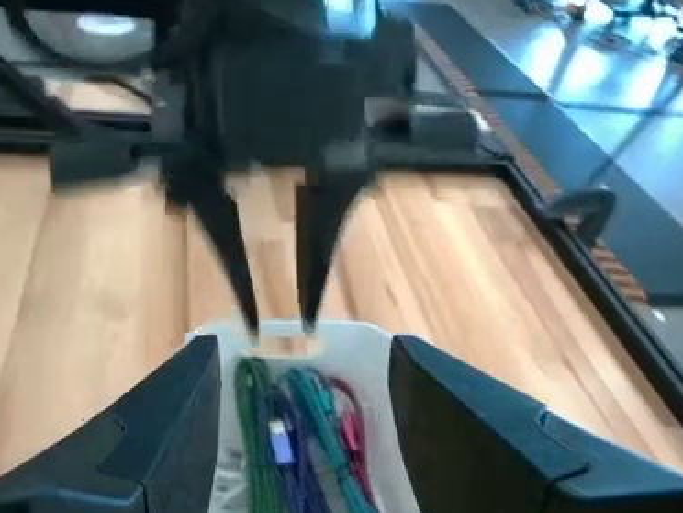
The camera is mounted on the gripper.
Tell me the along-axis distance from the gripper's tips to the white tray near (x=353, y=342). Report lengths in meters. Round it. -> 0.26 meters
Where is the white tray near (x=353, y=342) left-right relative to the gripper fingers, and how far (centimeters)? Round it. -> 5 centimeters right
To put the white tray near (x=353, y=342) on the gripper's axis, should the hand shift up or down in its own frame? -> down
